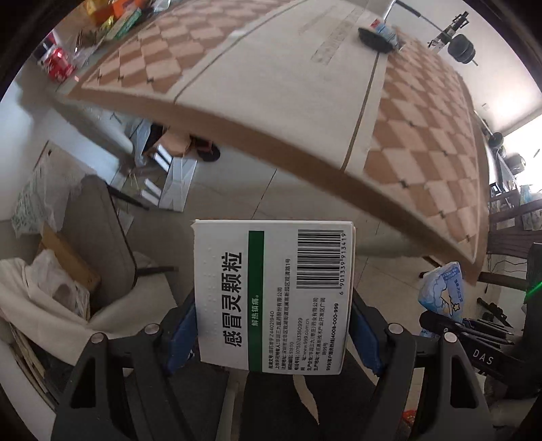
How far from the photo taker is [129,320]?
1.467 ft

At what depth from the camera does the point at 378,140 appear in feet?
0.782

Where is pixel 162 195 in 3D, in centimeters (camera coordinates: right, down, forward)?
(-51.5, -16.6, 86.1)

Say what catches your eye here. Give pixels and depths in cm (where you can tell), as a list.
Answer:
- table (305, 68)
- blue wrapper (442, 288)
- grey chair seat (102, 234): 43.8 cm
- black round lid (373, 36)
- white medicine box (273, 292): 9.1 cm
- red can (59, 64)

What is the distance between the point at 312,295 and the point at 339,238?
1.11 inches

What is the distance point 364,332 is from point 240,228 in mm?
74

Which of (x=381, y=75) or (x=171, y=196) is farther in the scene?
(x=171, y=196)

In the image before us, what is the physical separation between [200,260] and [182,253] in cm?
86.7

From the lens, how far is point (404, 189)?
23.3 cm

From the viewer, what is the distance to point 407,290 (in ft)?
3.190

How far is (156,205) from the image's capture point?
2.785 feet

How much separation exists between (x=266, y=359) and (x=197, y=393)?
67.5 centimetres

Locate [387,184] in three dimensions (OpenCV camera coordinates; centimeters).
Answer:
(14.8, -6.0, 23.5)

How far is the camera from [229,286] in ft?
0.310

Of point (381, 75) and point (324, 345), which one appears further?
point (381, 75)

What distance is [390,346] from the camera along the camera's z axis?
6.5 centimetres

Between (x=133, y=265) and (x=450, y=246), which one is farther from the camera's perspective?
(x=133, y=265)

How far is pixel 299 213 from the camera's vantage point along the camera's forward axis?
0.956 metres
